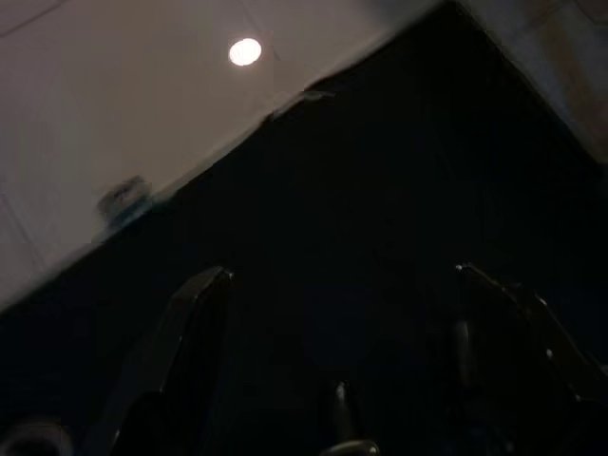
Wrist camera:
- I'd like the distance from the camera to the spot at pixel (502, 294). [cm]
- 9.0 centimeters
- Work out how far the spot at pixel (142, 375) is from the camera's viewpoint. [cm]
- 7.1 centimeters
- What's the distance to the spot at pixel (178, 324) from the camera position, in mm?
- 81 millimeters
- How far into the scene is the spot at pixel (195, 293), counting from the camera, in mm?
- 92 millimeters
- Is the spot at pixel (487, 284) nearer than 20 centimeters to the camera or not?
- Yes
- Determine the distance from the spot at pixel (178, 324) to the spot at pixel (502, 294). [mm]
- 73 millimeters
